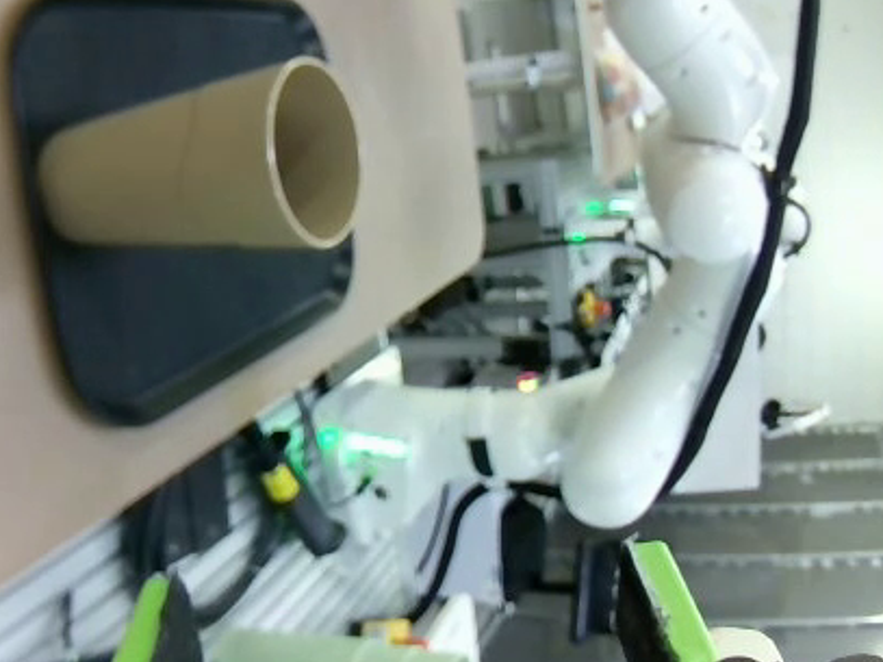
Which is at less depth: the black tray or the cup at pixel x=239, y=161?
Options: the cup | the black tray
the cup
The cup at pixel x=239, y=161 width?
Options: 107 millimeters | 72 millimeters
72 millimeters
